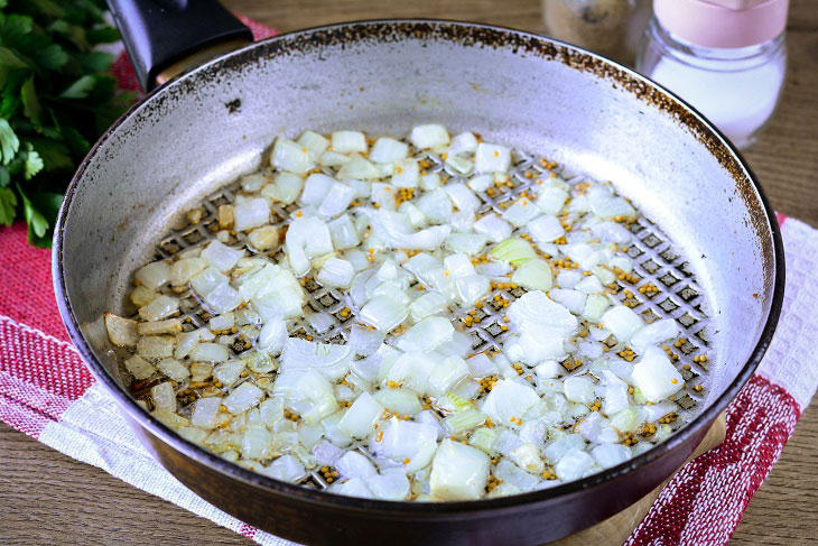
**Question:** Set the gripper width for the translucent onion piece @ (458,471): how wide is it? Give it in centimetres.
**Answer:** Approximately 1.9 centimetres

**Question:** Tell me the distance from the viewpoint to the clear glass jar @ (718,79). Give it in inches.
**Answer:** Approximately 25.0 inches

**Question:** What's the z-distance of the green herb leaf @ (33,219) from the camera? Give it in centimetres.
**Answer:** Approximately 59.2 centimetres

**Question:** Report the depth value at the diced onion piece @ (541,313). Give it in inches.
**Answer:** Approximately 21.4 inches

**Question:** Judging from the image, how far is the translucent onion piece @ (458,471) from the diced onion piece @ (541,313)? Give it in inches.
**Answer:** Approximately 3.4 inches

